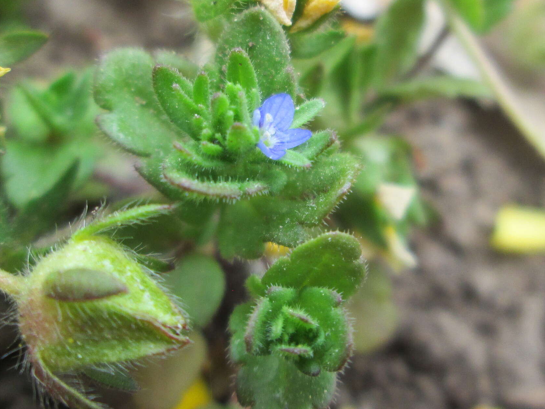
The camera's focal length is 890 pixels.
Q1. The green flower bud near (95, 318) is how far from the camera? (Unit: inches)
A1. 1.7 in or so.

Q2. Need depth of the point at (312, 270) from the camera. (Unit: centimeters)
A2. 4.6 cm.

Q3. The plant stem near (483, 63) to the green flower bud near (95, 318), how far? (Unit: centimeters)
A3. ~3.4 cm

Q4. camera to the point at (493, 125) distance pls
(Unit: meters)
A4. Close to 0.077 m.

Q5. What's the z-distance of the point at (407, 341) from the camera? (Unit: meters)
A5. 0.066 m or so.

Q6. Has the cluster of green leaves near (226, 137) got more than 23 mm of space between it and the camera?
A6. Yes.

